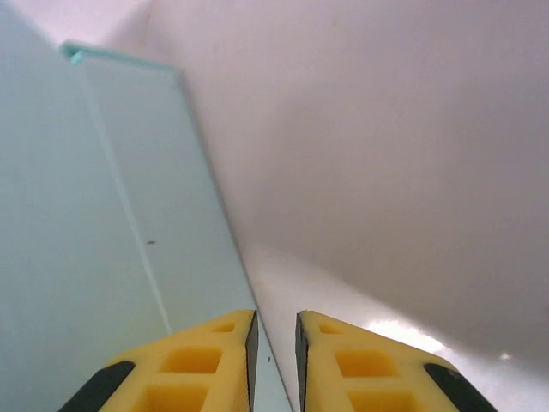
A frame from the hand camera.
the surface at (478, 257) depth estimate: 86 mm
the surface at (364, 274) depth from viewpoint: 103 mm
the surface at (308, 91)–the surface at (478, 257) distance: 65 mm
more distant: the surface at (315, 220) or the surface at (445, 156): the surface at (315, 220)
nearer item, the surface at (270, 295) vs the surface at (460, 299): the surface at (460, 299)
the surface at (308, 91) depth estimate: 101 mm
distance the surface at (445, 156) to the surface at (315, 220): 42 mm
